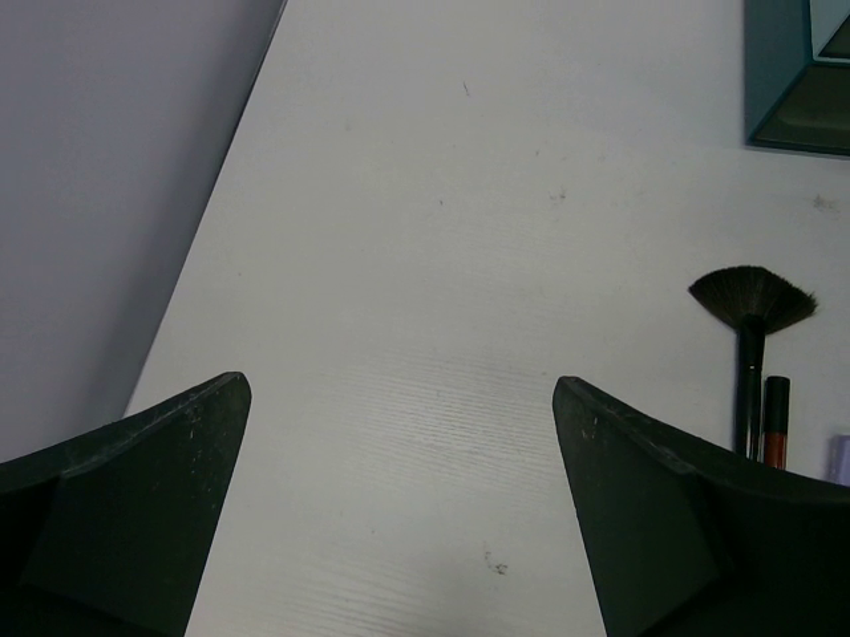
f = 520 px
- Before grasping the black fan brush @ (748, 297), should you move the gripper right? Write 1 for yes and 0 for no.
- 1
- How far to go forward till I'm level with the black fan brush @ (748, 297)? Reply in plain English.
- Estimated 16.4 cm.
